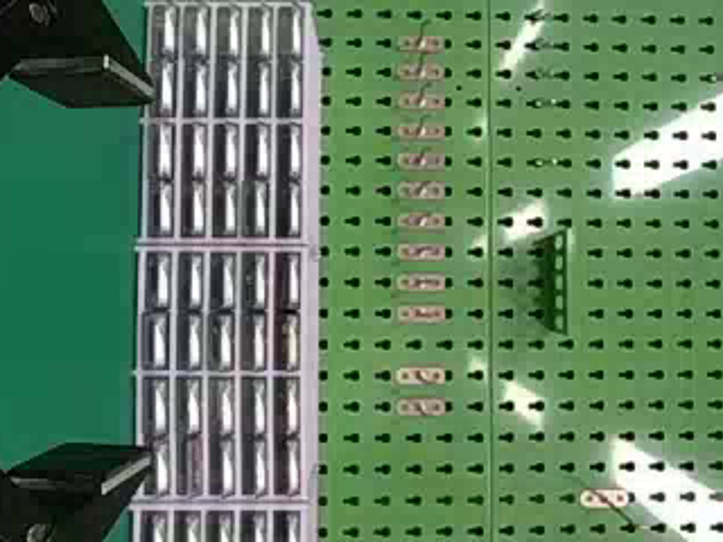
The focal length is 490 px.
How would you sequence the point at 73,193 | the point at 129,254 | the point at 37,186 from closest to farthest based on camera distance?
1. the point at 37,186
2. the point at 73,193
3. the point at 129,254

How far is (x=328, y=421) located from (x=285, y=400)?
0.539 feet

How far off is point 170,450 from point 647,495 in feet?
2.375

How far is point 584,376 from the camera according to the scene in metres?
0.768

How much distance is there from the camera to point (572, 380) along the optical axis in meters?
0.768

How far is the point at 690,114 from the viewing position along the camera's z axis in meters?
0.790

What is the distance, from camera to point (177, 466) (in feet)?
2.072

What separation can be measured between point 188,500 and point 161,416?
0.367 ft

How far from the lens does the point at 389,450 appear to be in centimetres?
77.1

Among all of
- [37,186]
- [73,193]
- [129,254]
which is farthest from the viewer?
[129,254]

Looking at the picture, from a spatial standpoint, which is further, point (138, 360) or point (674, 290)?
point (674, 290)

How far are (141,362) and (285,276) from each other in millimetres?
214

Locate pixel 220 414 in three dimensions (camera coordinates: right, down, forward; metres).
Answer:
(-0.182, 0.185, 0.635)

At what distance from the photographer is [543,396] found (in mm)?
768

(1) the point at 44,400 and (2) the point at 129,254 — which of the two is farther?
(2) the point at 129,254

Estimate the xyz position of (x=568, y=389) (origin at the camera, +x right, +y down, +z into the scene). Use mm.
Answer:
(333, 191, 767)

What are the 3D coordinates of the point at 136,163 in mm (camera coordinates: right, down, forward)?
(-292, -140, 648)

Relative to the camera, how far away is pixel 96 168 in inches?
22.03

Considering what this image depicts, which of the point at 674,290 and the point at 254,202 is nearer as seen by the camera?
the point at 254,202

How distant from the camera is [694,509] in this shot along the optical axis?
74.7cm

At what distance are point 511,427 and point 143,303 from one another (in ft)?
1.888

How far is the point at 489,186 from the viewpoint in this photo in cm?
79.2

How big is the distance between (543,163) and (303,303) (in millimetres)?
461
